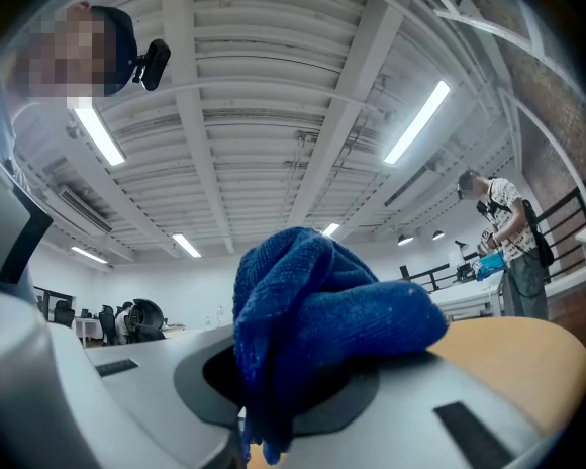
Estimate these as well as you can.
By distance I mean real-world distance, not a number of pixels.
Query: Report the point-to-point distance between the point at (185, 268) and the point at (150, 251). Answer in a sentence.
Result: I'd say 4.3 ft.
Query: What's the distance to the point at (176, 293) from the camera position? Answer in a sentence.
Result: It's 10.1 ft away.
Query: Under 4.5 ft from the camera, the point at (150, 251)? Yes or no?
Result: No.
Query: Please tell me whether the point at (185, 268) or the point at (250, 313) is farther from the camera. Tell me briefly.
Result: Farther: the point at (185, 268)
